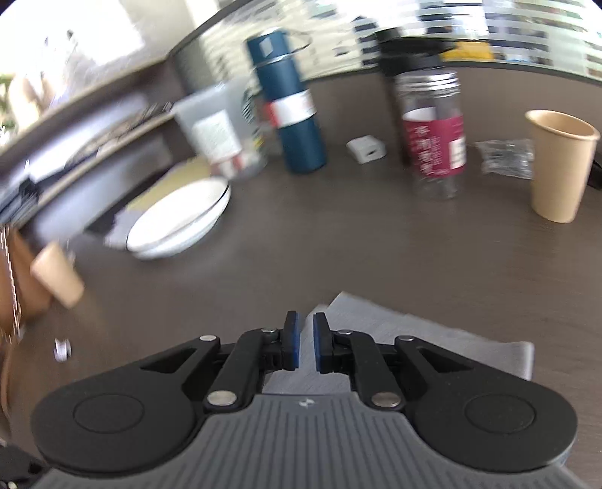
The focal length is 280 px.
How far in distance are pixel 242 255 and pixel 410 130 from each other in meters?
0.23

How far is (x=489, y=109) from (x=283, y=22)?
1.290ft

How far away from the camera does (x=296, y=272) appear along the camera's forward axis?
259 millimetres

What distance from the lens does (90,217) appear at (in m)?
0.77

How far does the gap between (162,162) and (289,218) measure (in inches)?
33.15

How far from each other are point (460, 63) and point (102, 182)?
1048 mm

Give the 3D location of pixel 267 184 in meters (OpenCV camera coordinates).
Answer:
(-0.059, -0.106, 0.448)

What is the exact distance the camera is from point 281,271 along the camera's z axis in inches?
10.42

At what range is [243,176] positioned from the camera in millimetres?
500

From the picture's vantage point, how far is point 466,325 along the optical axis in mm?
161

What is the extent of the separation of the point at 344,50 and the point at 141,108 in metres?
0.80

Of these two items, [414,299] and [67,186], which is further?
[67,186]

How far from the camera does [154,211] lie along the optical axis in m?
0.44

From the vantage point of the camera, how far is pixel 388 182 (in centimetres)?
33.8

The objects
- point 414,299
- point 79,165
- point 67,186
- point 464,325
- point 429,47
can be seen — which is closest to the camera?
point 464,325

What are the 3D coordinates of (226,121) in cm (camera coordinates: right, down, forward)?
(-13.1, -21.8, 42.9)

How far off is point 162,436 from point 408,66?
0.36 metres

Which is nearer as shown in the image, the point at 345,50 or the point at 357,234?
the point at 357,234

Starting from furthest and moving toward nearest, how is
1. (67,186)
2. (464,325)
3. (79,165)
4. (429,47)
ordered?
(67,186), (79,165), (429,47), (464,325)

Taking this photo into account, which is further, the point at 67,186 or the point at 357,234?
the point at 67,186

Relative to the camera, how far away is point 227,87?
0.40 metres

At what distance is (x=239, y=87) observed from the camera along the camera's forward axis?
422 mm

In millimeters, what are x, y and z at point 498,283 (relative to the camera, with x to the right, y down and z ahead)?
(149, 26, 175)
